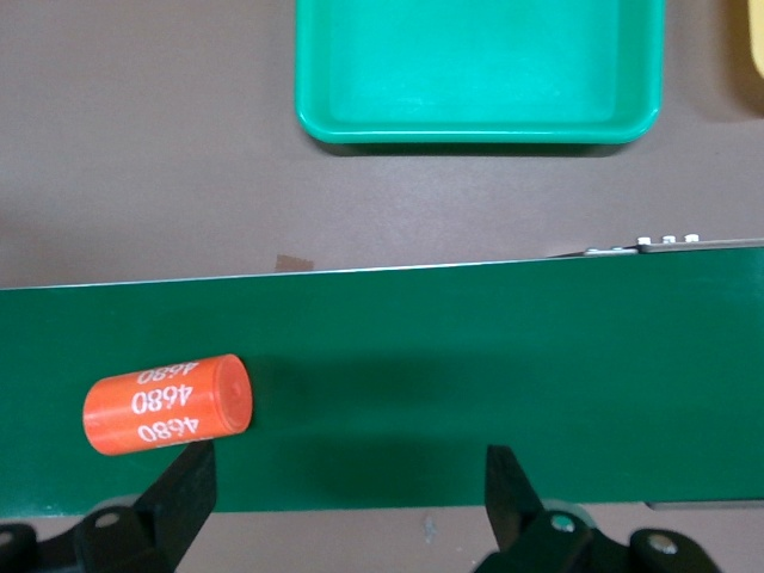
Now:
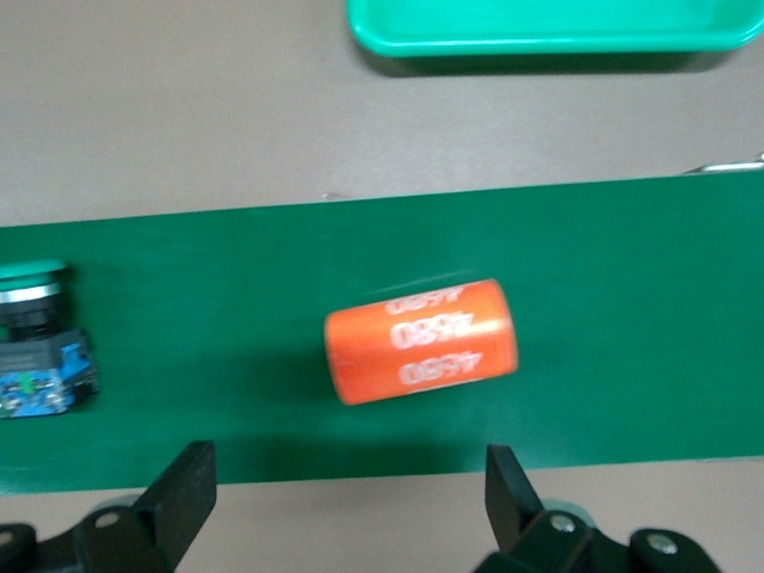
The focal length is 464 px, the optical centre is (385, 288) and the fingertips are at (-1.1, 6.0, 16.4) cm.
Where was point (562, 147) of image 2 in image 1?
[484, 218]
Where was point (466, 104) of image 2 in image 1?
[401, 180]
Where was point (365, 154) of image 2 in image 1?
[313, 222]
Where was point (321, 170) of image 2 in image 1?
[274, 234]
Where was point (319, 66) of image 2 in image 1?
[274, 145]
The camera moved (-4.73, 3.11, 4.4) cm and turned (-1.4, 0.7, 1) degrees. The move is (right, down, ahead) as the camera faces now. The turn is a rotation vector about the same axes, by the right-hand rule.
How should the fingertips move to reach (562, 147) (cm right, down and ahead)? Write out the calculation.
In image 1: (484, 218)
Lens distortion: small
Corrected for the turn = (484, 218) rotated by (1.4, -0.7, -1) degrees = (477, 205)
Disparity in x = 477 − 562 = -85 px
Pixels from centre = 477 − 385 = 92 px
Depth = (focal length × move right − pixels from centre × move ahead) ÷ disparity = (464 × (-4.73) − 92 × 4.4) ÷ (-85) = (-2194.72 − 404.8) ÷ (-85) = -2599.52 ÷ (-85) = 30.6 cm
Right of the camera ≈ 11.8 cm
Down from the camera ≈ -9.4 cm
From the fingertips = (right, down, depth) − fingertips = (11.8, -9.4, 30.6) − (-1.1, 6.0, 16.4) = (12.9, -15.4, 14.2) cm
Would closing now pinch that exact spot? no
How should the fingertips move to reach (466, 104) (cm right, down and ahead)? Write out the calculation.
In image 1: (401, 180)
Lens distortion: small
Corrected for the turn = (401, 180) rotated by (1.4, -0.7, -1) degrees = (393, 168)
Disparity in x = 393 − 466 = -73 px
Pixels from centre = 393 − 385 = 8 px
Depth = (focal length × move right − pixels from centre × move ahead) ÷ disparity = (464 × (-4.73) − 8 × 4.4) ÷ (-73) = (-2194.72 − 35.2) ÷ (-73) = -2229.92 ÷ (-73) = 30.5 cm
Right of the camera = (x − centre x) × depth ÷ focal length = (466 − 385) × 30.5 ÷ 464 = 5.3 cm
Down from the camera = (y − centre y) × depth ÷ focal length = (104 − 288) × 30.5 ÷ 464 = -12.1 cm
From the fingertips = (right, down, depth) − fingertips = (5.3, -12.1, 30.5) − (-1.1, 6.0, 16.4) = (6.4, -18.1, 14.1) cm
Would closing now pinch that exact spot? no
